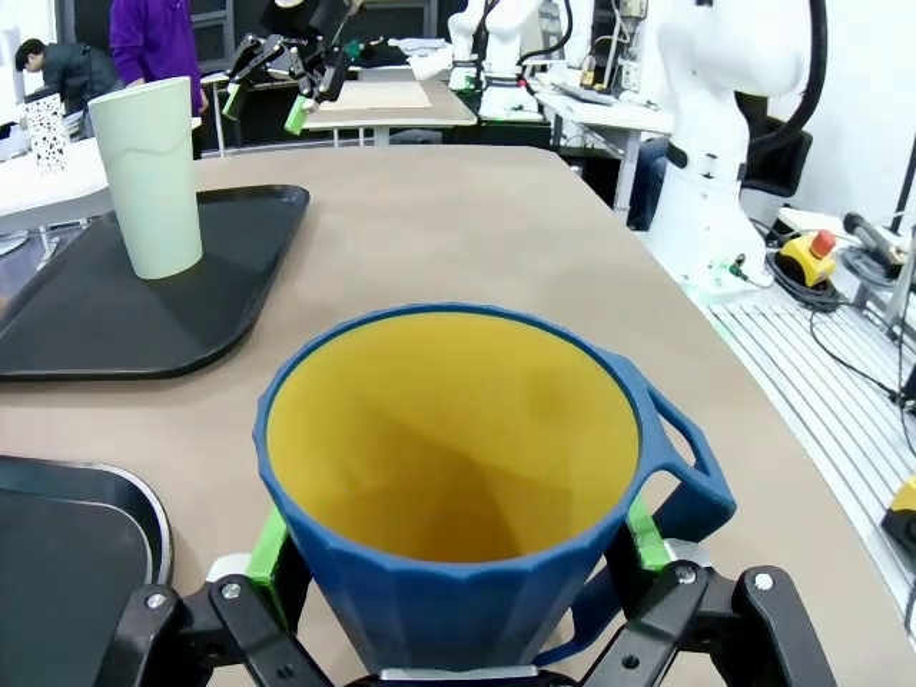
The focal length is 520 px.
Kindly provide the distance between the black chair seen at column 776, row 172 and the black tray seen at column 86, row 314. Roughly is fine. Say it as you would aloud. one hundred fourteen inches
